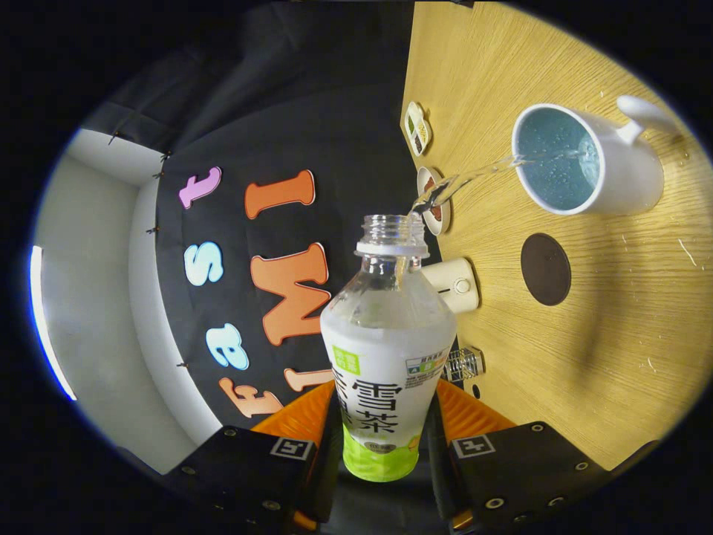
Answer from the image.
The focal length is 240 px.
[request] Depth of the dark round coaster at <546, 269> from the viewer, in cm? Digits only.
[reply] 26.9
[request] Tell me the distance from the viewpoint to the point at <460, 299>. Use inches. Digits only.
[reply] 18.7
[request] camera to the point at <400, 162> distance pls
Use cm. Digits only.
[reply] 80.6
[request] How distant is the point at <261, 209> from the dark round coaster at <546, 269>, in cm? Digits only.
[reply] 93.5
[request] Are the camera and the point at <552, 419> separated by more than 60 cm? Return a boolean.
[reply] false
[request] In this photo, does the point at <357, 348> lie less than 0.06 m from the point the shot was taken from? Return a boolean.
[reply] false
